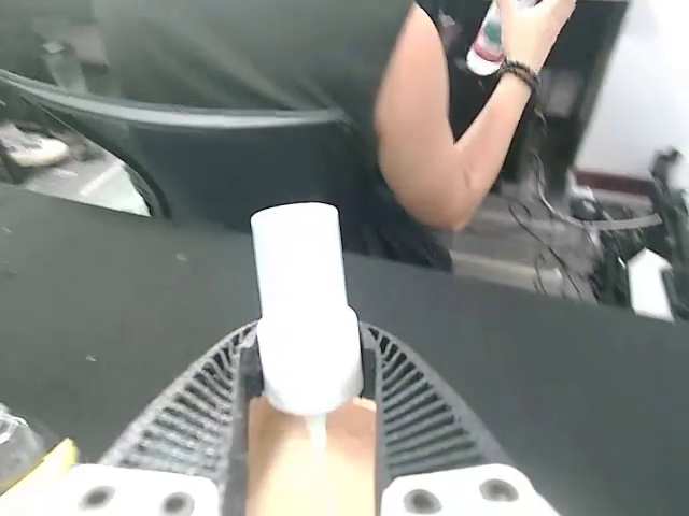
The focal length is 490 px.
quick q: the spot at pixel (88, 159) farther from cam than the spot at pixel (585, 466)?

yes

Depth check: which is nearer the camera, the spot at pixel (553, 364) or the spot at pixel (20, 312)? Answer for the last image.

Between the spot at pixel (553, 364) and the spot at pixel (20, 312), the one that comes first in depth is the spot at pixel (553, 364).

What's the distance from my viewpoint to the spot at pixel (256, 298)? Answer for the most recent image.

Looking through the camera, the spot at pixel (256, 298) is about 49.4 centimetres away.

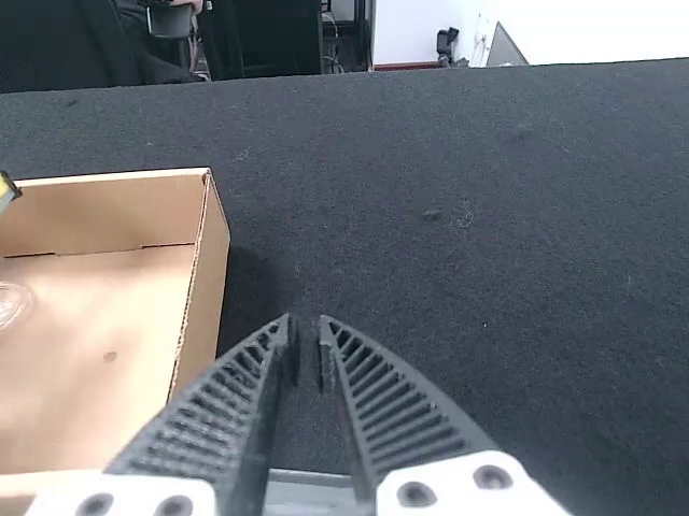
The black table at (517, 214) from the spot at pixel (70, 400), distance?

distance from the black table at (517, 214) to the spot at pixel (70, 400) is roughly 23.8 centimetres

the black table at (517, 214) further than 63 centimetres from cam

no

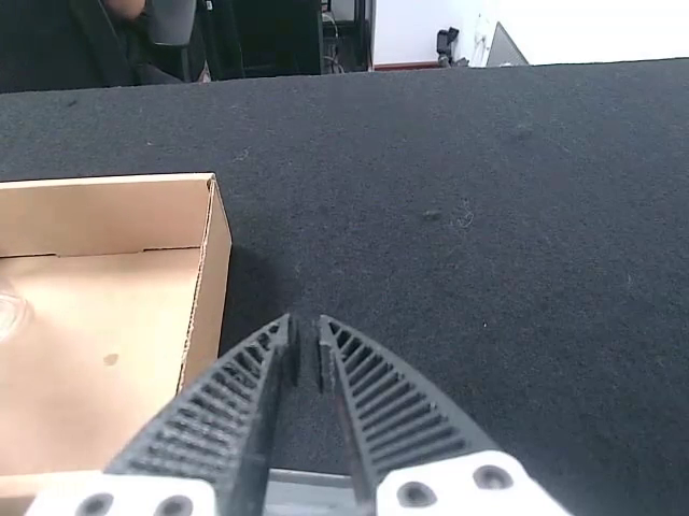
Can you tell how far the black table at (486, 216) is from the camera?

The camera's distance to the black table at (486, 216) comes out to 27.0 centimetres.

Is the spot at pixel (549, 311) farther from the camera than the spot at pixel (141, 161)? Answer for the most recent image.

no

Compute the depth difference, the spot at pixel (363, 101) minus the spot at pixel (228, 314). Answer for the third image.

From the viewpoint, the spot at pixel (363, 101) is farther than the spot at pixel (228, 314) by approximately 10.4 centimetres.

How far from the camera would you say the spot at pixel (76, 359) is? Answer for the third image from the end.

By my estimate, the spot at pixel (76, 359) is 46.2 centimetres from the camera.

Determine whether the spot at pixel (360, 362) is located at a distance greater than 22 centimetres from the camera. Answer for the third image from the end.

no

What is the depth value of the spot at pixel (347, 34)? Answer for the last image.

Measured from the camera, the spot at pixel (347, 34) is 105.2 centimetres away.

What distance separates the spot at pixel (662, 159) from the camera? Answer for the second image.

The depth of the spot at pixel (662, 159) is 29.4 centimetres.

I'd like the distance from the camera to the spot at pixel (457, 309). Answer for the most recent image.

The photo places the spot at pixel (457, 309) at a depth of 23.4 centimetres.

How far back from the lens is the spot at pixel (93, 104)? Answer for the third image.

The distance between the lens and the spot at pixel (93, 104) is 34.8 centimetres.

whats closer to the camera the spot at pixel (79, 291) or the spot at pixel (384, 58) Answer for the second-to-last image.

Looking at the spot at pixel (79, 291) and the spot at pixel (384, 58), the camera sits closer to the spot at pixel (79, 291).

